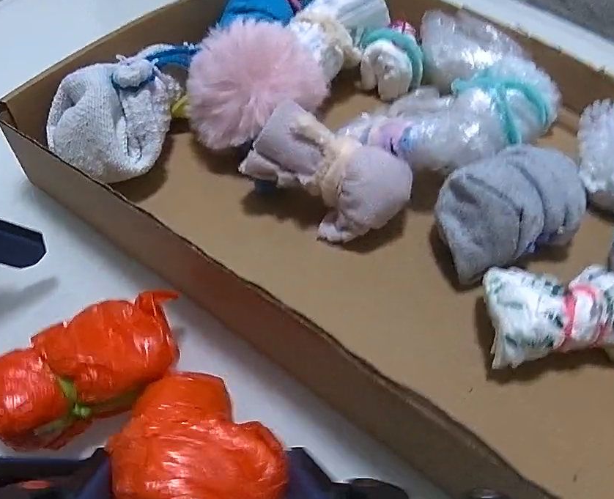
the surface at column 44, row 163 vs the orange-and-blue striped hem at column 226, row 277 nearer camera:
No orange-and-blue striped hem in this image
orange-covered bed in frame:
No
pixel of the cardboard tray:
column 349, row 363
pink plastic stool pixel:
Not found
